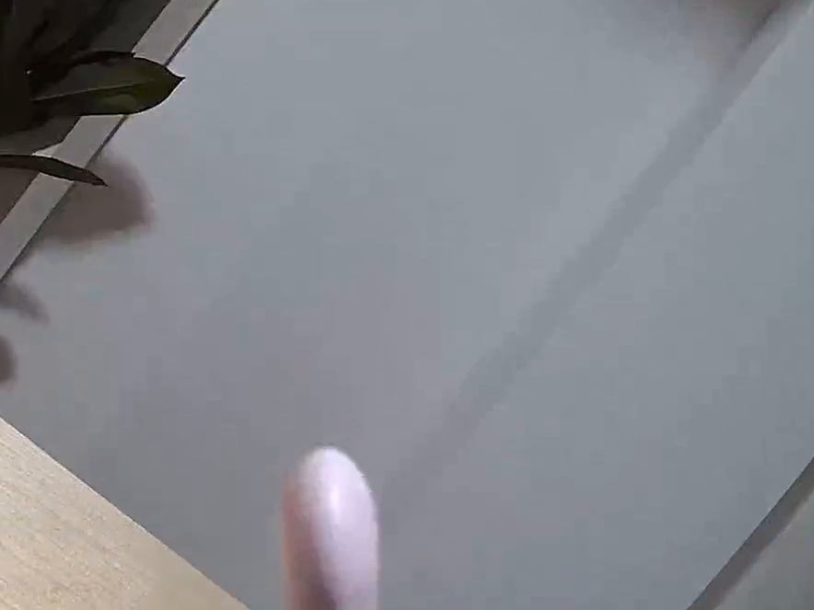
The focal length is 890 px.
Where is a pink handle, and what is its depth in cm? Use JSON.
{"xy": [331, 585], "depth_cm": 10.0}
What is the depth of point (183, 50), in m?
1.703
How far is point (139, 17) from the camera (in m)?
1.486
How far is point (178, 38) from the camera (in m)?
1.645
